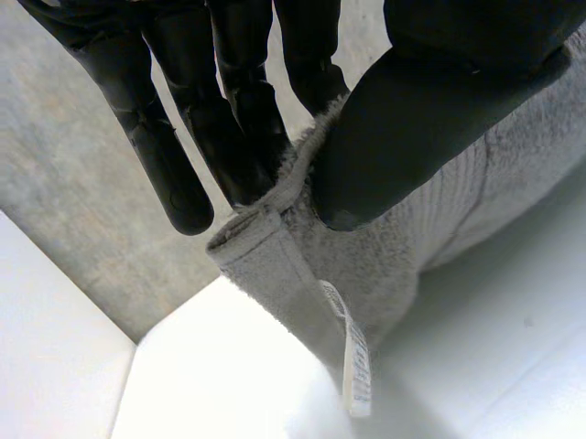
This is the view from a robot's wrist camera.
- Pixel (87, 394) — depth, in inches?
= 18.5
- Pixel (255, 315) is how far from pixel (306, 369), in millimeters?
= 156
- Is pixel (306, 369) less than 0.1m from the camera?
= No
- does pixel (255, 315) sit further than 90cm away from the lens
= No
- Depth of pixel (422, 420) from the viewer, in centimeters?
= 22.8
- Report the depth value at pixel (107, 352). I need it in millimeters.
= 574
